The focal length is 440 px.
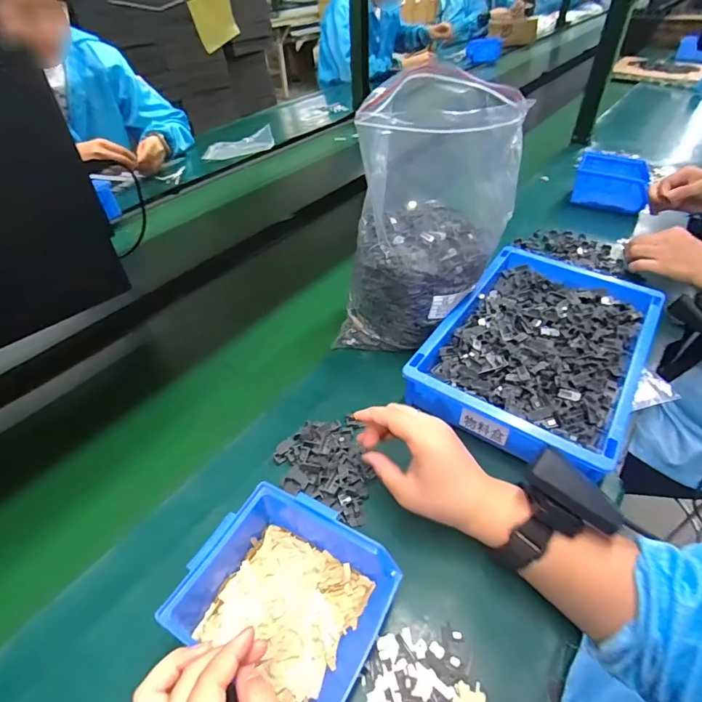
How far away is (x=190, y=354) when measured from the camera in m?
0.77

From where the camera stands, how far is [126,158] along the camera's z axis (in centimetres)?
100.7

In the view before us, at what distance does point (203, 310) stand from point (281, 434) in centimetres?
39.6

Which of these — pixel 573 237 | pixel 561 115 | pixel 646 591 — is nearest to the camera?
pixel 646 591

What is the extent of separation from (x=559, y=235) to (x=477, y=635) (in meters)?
0.70

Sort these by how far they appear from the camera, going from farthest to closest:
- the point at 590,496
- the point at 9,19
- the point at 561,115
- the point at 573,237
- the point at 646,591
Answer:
1. the point at 561,115
2. the point at 9,19
3. the point at 573,237
4. the point at 590,496
5. the point at 646,591

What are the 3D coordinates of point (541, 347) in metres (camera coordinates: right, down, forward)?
(0.225, -0.004, 0.517)

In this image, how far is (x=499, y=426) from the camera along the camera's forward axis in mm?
442

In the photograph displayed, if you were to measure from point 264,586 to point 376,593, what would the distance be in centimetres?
9.0

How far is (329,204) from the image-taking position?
0.87 metres

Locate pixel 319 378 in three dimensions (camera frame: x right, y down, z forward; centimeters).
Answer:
(-4.0, 3.4, 54.5)

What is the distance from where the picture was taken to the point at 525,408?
0.47 metres

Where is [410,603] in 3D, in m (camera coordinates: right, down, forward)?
(0.049, 0.210, 0.363)

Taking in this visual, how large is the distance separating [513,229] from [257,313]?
509 millimetres

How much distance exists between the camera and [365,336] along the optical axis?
0.57m

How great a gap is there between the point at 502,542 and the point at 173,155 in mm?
1271

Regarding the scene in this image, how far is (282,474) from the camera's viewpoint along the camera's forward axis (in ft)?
1.46

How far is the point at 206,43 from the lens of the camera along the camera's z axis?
94.9 centimetres

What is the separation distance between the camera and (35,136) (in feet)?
1.73

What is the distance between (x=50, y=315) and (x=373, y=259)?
0.43m

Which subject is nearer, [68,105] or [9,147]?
[9,147]

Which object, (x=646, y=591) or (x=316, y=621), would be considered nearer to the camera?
(x=646, y=591)

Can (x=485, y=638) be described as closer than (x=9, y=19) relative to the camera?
Yes
